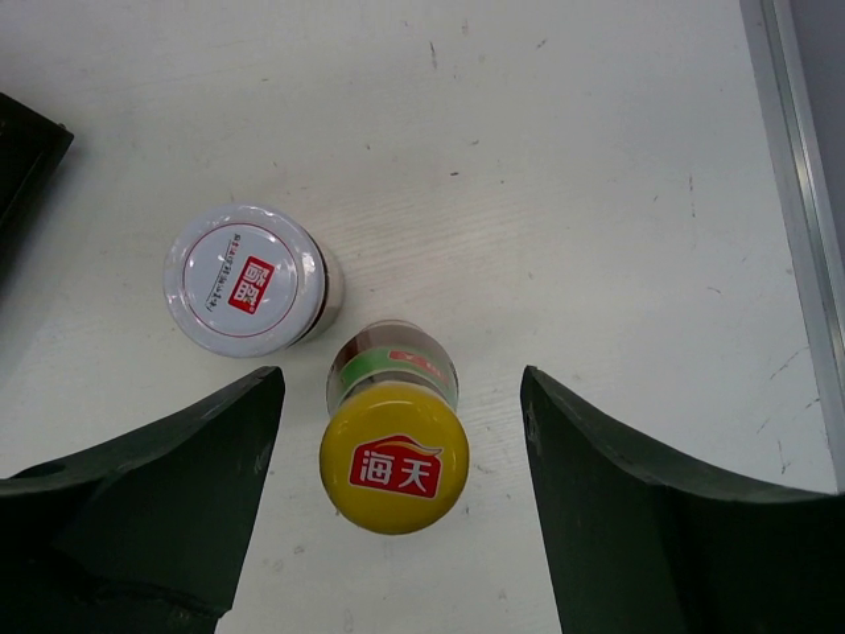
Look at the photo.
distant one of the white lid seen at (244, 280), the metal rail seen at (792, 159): the metal rail
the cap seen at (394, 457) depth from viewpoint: 4 inches
